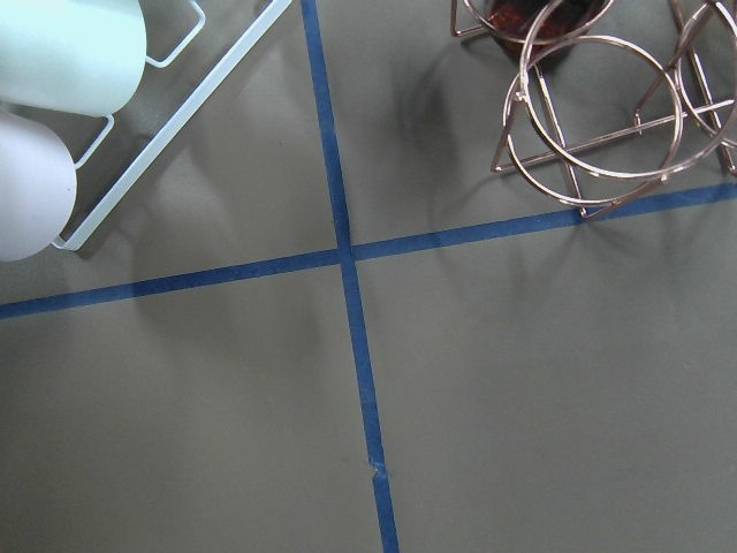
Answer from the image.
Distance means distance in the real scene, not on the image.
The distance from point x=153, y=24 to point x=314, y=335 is 0.236 m.
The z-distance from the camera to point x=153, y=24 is 0.359 m.
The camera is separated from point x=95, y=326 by 0.358 m.
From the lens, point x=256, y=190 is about 0.348 m away.
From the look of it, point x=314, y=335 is 0.339 m from the camera.
